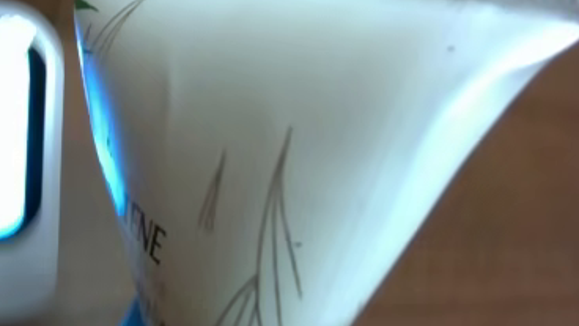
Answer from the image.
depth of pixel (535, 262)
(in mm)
420 mm.

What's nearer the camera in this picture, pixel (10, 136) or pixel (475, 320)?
Pixel (10, 136), it seems.

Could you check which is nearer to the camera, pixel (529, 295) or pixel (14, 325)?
Pixel (14, 325), it seems.

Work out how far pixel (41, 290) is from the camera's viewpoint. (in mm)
The camera is 201 mm from pixel (41, 290).

